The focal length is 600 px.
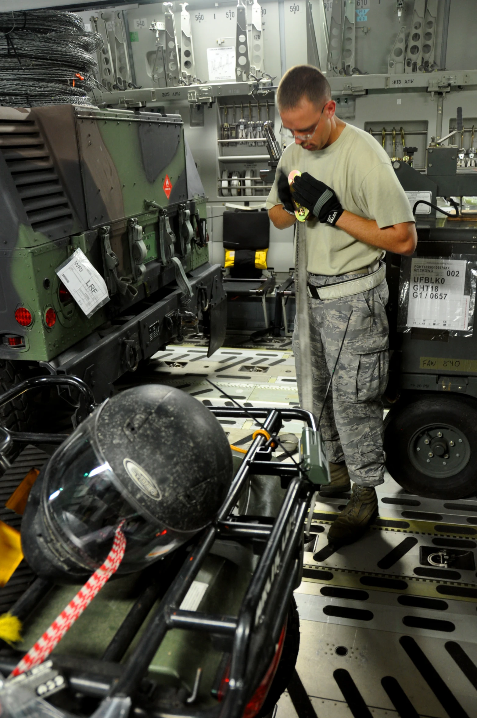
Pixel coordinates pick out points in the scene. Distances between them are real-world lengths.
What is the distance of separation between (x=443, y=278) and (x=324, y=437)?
105 cm

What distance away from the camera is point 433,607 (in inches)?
101

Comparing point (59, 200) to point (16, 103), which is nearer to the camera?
point (59, 200)

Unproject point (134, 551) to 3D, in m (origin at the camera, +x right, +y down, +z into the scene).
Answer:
(-0.22, 0.41, 1.27)

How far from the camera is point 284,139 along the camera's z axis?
22.2 feet

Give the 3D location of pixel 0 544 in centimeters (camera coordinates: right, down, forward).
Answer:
(-60, 47, 150)

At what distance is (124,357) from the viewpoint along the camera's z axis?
387cm

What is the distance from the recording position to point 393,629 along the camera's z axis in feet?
8.07

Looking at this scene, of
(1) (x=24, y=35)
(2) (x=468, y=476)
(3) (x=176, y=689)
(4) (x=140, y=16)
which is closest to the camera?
(3) (x=176, y=689)

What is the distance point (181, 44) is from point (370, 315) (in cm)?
554

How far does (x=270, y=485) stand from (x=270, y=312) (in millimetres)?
4762

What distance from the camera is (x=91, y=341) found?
3635mm

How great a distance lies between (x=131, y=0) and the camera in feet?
22.9

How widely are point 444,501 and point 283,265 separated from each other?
4.34 meters

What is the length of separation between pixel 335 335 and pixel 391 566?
1130 millimetres

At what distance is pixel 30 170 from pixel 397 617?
2.81 meters

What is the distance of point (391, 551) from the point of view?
9.71 feet

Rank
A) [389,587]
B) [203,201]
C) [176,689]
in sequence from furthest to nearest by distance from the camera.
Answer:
[203,201]
[389,587]
[176,689]

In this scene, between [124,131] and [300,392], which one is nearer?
[300,392]

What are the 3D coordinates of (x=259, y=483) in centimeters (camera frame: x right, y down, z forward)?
(7, 40, 190)

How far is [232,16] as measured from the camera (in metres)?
6.89

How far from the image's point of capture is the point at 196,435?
4.30 ft

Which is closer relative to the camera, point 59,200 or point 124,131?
point 59,200
